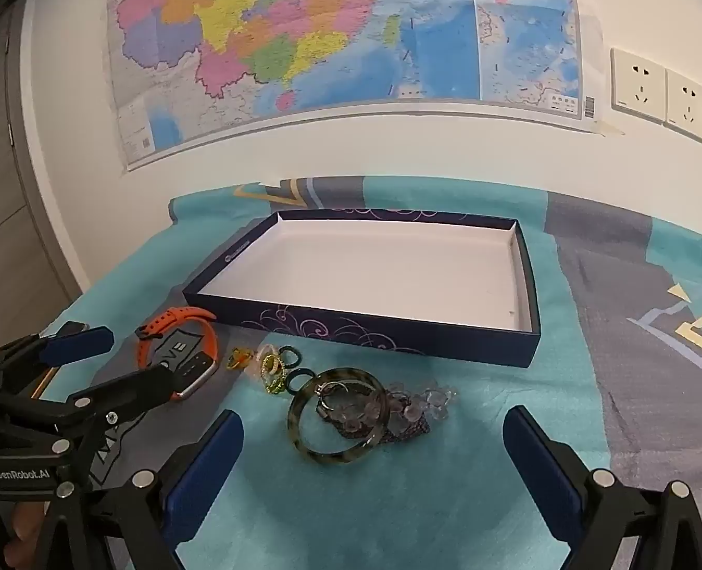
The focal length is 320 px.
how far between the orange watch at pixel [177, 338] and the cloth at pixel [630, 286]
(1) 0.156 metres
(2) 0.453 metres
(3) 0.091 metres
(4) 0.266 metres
(2) 0.453 metres
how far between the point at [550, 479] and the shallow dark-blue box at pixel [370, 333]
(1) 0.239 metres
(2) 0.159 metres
(2) 0.159 metres
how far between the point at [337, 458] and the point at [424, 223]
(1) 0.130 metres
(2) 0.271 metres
(2) 0.271 metres
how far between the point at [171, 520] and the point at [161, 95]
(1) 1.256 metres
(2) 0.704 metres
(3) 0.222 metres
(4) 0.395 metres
(2) 0.704 metres
